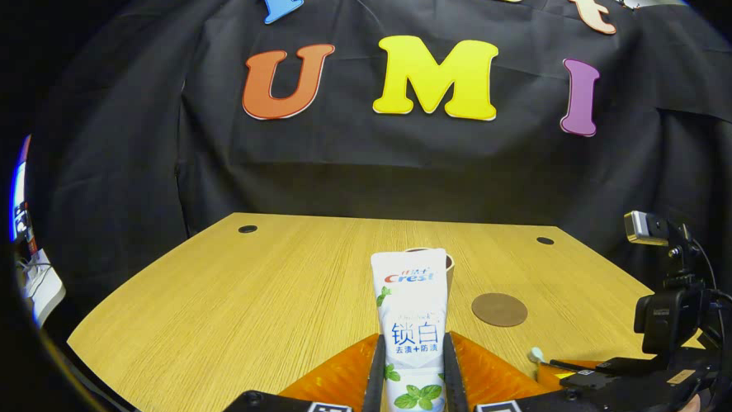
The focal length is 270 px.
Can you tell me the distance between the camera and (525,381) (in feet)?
0.22

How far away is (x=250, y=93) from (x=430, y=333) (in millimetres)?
837

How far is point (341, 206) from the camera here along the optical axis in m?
0.76

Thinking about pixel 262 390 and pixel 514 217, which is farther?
pixel 514 217

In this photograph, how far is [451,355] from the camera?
0.10 m

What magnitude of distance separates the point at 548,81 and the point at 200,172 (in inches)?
44.45

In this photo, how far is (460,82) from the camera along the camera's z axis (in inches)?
24.58

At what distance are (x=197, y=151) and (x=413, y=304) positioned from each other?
0.90 metres

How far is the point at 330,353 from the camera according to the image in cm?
26.1

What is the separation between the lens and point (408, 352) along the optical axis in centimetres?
11.1

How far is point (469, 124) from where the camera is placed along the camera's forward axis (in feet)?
2.14

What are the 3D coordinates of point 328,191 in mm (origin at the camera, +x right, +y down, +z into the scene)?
(-110, -49, 753)

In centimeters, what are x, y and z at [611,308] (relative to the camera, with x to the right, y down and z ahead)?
(41.3, 19.2, 26.9)

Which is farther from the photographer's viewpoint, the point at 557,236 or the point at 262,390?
the point at 557,236

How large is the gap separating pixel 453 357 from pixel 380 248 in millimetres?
451

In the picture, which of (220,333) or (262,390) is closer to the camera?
(262,390)

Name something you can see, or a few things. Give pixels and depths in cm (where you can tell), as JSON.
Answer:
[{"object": "white toothpaste tube", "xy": [412, 332], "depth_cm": 11.6}, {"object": "coaster", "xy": [499, 310], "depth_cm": 32.2}, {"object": "tan cup", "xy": [449, 261]}, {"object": "wooden desktop", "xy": [262, 307], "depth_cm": 34.0}]

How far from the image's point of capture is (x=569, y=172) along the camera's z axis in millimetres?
622
